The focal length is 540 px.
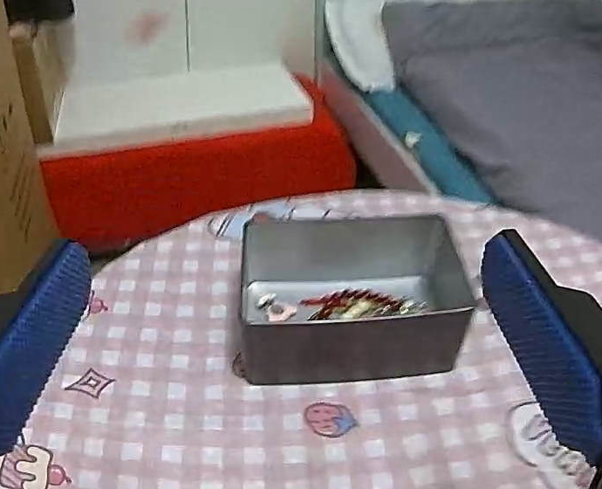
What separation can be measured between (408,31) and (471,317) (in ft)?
3.516

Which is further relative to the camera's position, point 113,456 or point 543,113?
point 543,113

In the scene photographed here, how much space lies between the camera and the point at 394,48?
1246mm

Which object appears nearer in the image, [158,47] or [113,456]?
[113,456]

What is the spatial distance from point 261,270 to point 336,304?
6.1cm

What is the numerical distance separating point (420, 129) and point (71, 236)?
854mm

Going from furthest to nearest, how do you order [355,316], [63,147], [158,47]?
[158,47] > [63,147] > [355,316]

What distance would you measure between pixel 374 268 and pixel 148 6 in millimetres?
1173

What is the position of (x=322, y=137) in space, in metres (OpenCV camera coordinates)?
(0.052, -0.257, 1.286)

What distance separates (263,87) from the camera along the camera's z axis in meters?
1.350

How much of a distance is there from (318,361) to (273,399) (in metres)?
0.041

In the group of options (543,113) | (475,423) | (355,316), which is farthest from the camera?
(543,113)

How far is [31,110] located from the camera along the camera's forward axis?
3.475 feet

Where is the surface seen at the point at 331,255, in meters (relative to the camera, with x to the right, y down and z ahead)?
(0.022, 0.008, 0.397)

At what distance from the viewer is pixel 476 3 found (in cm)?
125.0

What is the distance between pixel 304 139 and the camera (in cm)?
127.1

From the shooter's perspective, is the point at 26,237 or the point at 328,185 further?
the point at 328,185

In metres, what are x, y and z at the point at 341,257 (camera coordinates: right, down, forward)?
(0.030, 0.010, 0.399)

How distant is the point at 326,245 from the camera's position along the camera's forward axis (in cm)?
39.1

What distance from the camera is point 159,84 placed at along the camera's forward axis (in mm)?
1370

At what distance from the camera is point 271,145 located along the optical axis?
4.117 ft

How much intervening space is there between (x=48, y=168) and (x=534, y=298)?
1197 millimetres

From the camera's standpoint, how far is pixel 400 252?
15.75 inches
